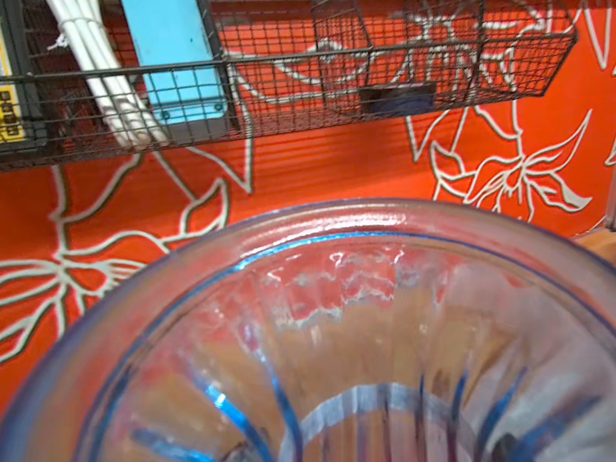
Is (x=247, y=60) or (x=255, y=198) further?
(x=255, y=198)

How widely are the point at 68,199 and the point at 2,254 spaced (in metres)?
0.08

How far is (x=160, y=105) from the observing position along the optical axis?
295 millimetres

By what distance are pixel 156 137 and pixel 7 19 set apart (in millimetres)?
105

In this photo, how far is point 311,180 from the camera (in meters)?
0.50

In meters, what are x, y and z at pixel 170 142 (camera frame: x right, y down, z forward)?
(-0.101, -0.062, 0.313)

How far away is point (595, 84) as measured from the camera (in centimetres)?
55.1

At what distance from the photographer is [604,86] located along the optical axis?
557mm

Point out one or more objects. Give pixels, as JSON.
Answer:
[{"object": "vase", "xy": [364, 289]}]

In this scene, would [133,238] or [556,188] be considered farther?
[556,188]

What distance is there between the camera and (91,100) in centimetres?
31.6

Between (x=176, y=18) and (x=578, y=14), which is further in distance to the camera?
(x=578, y=14)

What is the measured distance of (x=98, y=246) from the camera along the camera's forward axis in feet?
1.52

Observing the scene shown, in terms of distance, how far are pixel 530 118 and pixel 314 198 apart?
0.37m

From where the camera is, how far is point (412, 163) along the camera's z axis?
0.52 meters

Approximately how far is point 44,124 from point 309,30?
263 millimetres

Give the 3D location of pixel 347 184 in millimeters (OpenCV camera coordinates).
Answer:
(58, -60, 509)

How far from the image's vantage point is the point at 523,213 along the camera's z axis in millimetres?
600
